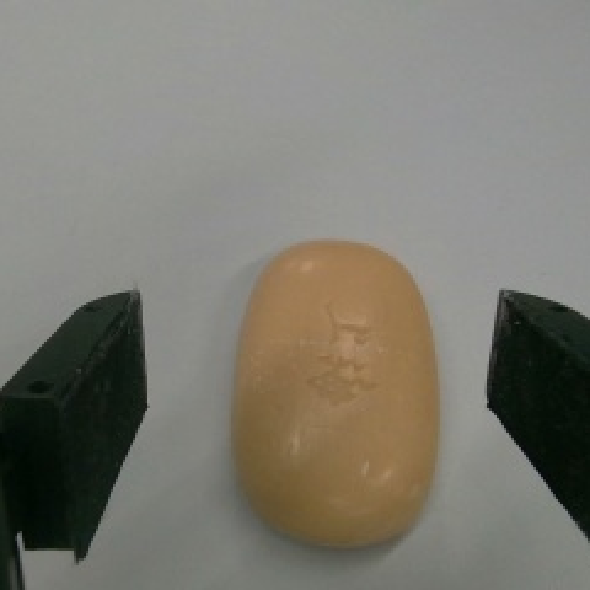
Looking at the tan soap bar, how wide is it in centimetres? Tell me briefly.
Just about 5.5cm.
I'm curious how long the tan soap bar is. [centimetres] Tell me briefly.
Around 8.7cm long.
